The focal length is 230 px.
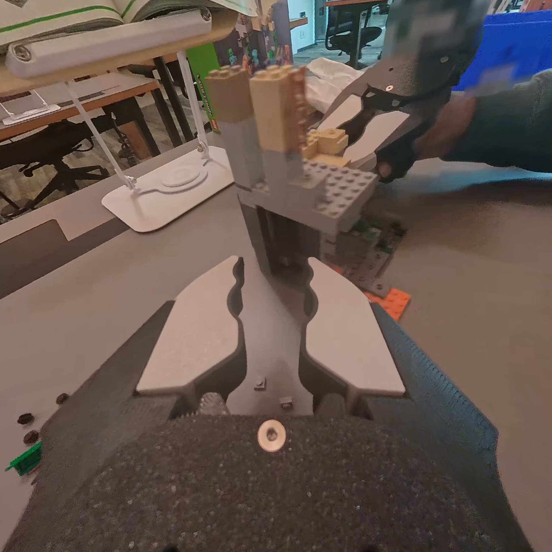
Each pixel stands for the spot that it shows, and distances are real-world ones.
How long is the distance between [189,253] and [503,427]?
293 millimetres

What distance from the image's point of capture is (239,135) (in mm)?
130

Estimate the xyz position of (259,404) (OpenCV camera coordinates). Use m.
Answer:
(-0.011, 0.088, 0.159)

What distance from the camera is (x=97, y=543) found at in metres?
0.04

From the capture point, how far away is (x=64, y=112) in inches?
41.43

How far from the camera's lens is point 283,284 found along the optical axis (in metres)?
0.22

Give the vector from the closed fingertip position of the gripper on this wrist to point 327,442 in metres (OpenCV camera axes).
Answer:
(0.012, 0.044, -0.096)

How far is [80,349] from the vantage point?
204 millimetres

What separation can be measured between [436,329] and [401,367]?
13.8 centimetres

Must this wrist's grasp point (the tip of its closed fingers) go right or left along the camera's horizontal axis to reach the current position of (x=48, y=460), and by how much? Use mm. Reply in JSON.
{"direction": "left", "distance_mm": 45}

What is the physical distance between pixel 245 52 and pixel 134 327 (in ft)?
1.62

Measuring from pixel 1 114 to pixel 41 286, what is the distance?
149.6cm

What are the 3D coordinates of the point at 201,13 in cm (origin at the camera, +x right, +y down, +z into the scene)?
(-8.6, -30.5, 26.9)

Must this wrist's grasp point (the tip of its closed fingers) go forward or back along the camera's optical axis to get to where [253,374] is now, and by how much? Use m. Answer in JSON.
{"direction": "forward", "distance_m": 0.029}

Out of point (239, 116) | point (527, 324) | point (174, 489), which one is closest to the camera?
point (174, 489)

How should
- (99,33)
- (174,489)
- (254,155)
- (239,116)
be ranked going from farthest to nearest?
1. (99,33)
2. (254,155)
3. (239,116)
4. (174,489)

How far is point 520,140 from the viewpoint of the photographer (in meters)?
0.23

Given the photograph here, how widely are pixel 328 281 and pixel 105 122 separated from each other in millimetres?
1672

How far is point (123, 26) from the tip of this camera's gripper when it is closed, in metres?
0.29

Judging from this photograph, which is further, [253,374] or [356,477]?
[253,374]

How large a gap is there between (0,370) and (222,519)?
0.28m

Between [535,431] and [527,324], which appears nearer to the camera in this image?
[535,431]

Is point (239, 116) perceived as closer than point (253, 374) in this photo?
Yes

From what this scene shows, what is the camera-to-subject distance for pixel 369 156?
0.650ft

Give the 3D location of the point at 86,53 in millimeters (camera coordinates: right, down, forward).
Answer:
(-182, -213, 222)

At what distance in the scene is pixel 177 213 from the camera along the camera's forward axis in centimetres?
31.7

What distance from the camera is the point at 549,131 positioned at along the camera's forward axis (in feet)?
0.72
